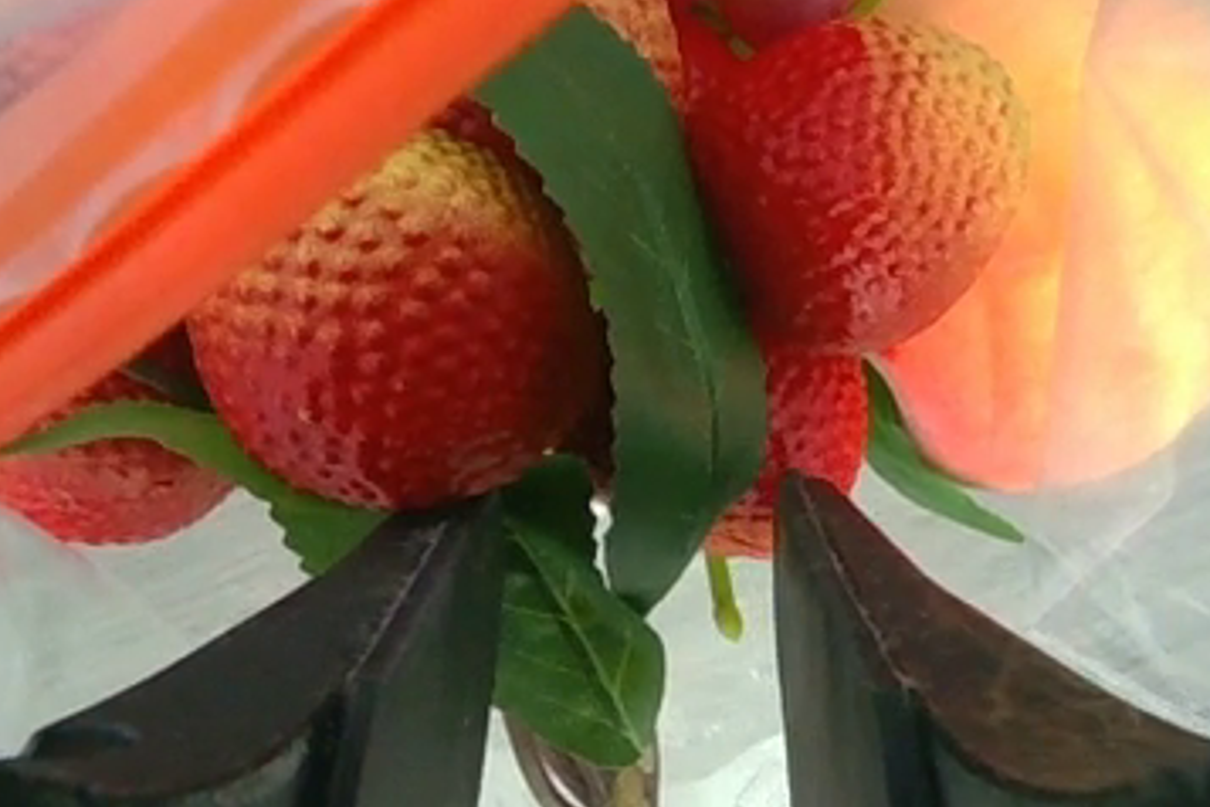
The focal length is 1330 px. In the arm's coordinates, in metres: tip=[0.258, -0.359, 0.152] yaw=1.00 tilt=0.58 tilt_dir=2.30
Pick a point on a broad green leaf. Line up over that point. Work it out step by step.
Broad green leaf: pixel (676, 283)
Going straight down, the gripper lands at: (632, 489)
Offset right in the picture ≈ 0.002 m
Offset up in the picture ≈ 0.028 m
Picture right, in the arm's axes = (cos(yaw), sin(yaw)) = (cos(1.00), sin(1.00)) = (0.540, 0.841)
Picture up, in the arm's axes = (-sin(yaw), cos(yaw)) = (-0.841, 0.540)
Move = offset right × picture right + offset up × picture up = 0.002 × (0.540, 0.841) + 0.028 × (-0.841, 0.540) = (-0.022, 0.017) m
Target = tip + move = (0.258, -0.359) + (-0.022, 0.017) = (0.236, -0.342) m
Distance to move = √((-0.022)² + 0.017²) = 0.028 m
Lined up before moving (within 0.02 m)? 0.028 ≥ 0.02, so no
